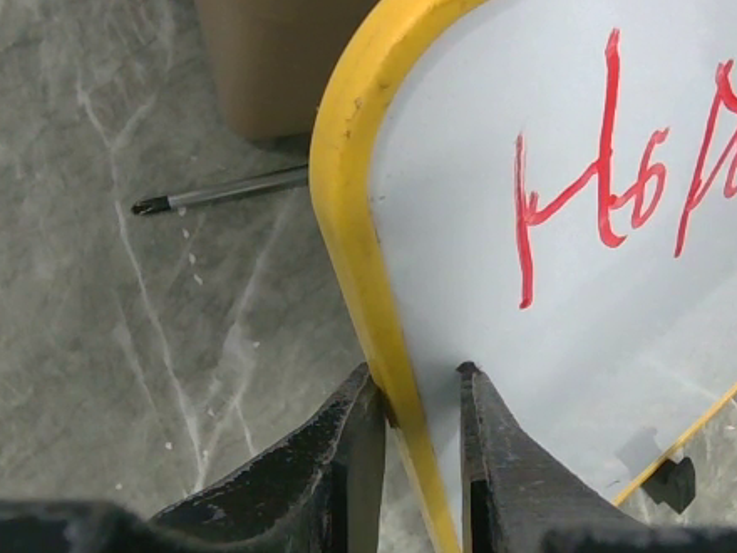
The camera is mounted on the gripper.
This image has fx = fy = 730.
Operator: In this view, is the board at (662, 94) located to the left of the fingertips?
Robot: No.
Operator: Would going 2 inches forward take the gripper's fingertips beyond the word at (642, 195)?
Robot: Yes.
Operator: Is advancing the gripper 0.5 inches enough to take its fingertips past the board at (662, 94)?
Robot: No.
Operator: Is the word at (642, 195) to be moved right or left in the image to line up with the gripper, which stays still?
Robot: left
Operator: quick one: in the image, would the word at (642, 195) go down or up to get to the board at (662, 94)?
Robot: up
